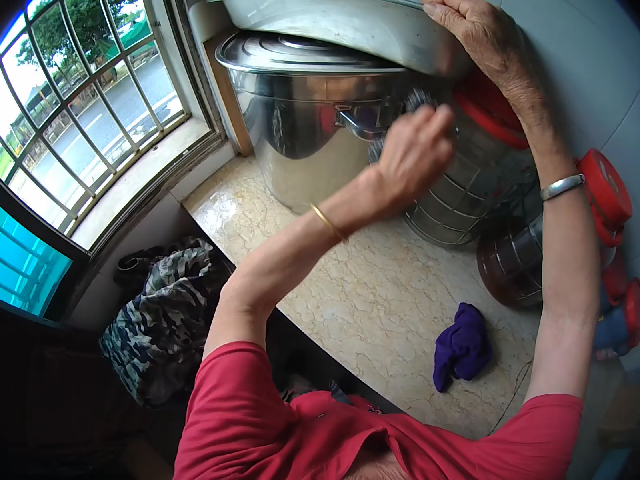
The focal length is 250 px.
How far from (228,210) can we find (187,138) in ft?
1.08

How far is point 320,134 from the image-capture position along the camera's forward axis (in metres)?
0.45

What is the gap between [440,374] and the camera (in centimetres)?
42.1

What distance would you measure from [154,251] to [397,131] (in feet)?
2.31

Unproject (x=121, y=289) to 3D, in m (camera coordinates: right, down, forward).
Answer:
(-0.608, 0.146, 0.561)

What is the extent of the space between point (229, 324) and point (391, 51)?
370 mm

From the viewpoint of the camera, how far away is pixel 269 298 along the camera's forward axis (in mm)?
261

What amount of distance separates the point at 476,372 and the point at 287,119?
24.74 inches

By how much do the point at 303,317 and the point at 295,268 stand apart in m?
0.28

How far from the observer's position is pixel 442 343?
0.45 m

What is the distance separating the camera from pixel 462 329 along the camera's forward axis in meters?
0.43

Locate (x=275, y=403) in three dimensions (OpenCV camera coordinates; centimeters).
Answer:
(-4.6, 16.6, 21.0)

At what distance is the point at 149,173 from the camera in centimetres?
63.3

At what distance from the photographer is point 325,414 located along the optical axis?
0.24 meters

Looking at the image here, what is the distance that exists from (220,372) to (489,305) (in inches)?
23.44

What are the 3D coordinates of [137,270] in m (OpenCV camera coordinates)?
(-0.516, 0.083, 0.557)

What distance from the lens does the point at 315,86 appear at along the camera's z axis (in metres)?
0.33

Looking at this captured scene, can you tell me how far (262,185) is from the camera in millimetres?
659
